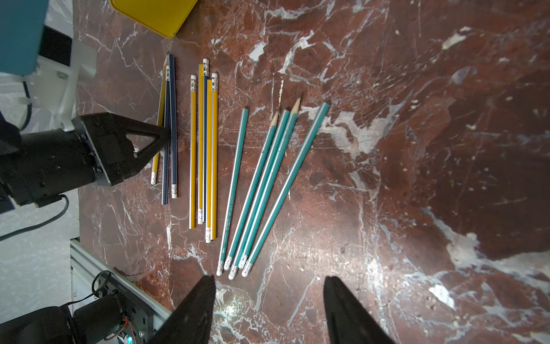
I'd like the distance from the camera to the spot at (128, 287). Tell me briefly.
Approximately 366 millimeters.
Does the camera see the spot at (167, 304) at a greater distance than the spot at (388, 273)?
yes
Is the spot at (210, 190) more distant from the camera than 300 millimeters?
no
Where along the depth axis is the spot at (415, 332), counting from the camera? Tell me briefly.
Roughly 143 millimeters from the viewpoint.
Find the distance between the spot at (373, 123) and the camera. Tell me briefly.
Looks like 152 millimeters.
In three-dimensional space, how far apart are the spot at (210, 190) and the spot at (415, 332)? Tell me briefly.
About 225 millimeters, straight-line.
